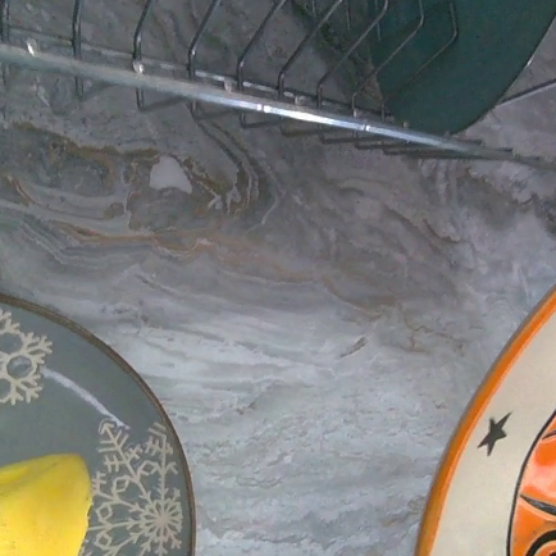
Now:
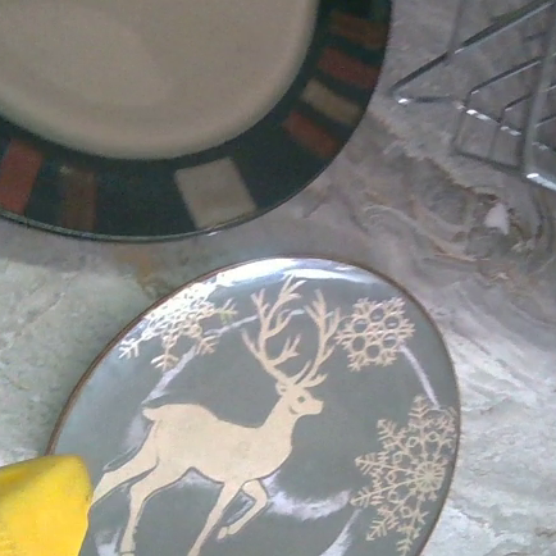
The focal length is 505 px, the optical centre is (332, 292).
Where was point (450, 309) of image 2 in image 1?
[135, 301]
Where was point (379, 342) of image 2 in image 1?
[3, 374]
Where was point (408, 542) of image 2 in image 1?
out of view
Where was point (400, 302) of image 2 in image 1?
[4, 314]
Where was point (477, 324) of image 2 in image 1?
[187, 309]
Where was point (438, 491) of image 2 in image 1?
[181, 534]
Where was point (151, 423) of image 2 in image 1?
out of view
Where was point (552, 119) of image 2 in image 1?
[207, 46]
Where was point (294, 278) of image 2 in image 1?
out of view
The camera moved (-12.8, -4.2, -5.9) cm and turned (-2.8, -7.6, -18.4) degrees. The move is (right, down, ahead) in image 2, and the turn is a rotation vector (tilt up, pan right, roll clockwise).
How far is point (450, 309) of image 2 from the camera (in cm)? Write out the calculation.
In image 1: (135, 301)
Lens distortion: small
Without the rotation = (135, 301) rotated by (2.8, 7.6, 18.4) degrees = (218, 227)
Parallax in x = 218 - 450 = -232 px
Pixels from centre = 218 - 332 = -114 px
Depth = (focal length * move right - pixels from centre * move ahead) / parallax = (505 * (-12.8) - (-114) * (-5.9)) / (-232) = (-6464 - 672.6) / (-232) = -7136.6 / (-232) = 30.8 cm
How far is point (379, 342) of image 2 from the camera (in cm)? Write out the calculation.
In image 1: (3, 374)
Lens distortion: too large to triangulate
Estimated depth ~ 26.9 cm
